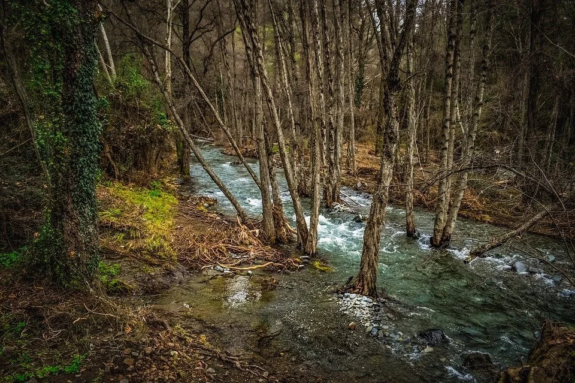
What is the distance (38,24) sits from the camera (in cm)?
373

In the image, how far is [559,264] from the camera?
25.6 ft

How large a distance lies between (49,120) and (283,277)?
17.5 feet

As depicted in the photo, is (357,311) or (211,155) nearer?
(357,311)

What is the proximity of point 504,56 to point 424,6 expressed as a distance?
11.7 metres

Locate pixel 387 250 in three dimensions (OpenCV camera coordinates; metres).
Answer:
(3.07, 1.82, 8.61)

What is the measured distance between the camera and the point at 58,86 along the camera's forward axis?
3912 mm

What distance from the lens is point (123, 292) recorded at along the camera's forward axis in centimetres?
530

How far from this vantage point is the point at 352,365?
4270mm

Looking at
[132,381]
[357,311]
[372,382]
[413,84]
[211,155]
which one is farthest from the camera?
[211,155]

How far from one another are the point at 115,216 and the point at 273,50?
21.6 m

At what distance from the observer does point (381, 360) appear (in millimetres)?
4418

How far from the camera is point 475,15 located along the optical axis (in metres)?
6.93

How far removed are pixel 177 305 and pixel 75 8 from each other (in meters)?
4.93

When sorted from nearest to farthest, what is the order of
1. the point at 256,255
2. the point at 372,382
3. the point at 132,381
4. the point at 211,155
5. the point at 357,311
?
the point at 132,381
the point at 372,382
the point at 357,311
the point at 256,255
the point at 211,155

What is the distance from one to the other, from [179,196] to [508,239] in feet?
35.4

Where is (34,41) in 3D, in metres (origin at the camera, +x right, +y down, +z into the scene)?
(-3.39, -2.02, 3.76)

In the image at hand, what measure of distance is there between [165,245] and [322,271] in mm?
4064

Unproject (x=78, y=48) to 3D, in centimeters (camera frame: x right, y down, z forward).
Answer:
(-297, -204, 398)

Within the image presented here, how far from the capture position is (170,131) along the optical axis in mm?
12203

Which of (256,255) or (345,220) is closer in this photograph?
(256,255)

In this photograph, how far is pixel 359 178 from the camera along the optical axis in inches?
635

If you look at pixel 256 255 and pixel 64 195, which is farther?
pixel 256 255
